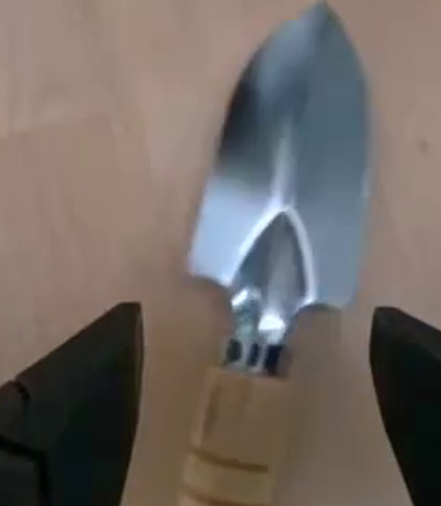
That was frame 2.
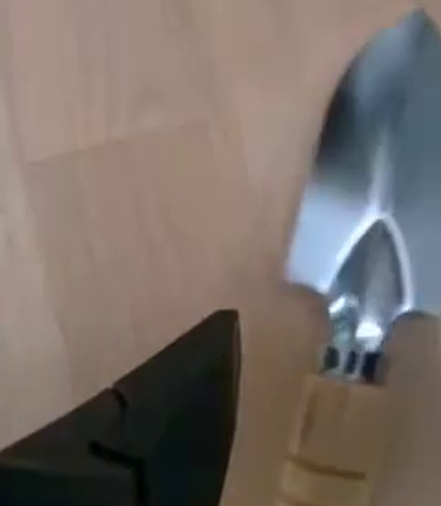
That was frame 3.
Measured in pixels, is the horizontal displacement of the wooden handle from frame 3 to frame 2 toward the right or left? Left.
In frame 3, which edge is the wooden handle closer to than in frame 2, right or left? Right.
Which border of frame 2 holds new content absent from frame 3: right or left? Right.
